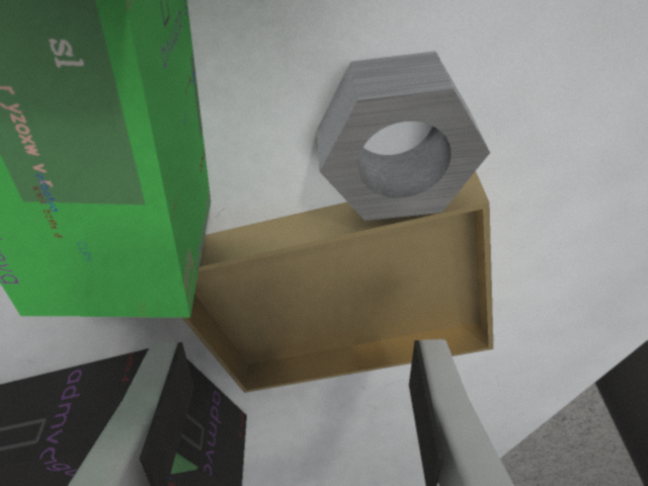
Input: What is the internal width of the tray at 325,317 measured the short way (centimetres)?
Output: 8.1
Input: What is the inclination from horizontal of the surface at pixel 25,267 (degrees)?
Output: 0
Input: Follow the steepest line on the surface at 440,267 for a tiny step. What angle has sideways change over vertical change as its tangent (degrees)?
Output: 90
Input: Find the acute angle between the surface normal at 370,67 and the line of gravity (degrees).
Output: 90
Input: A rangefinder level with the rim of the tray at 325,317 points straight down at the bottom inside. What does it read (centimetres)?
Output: 1.3
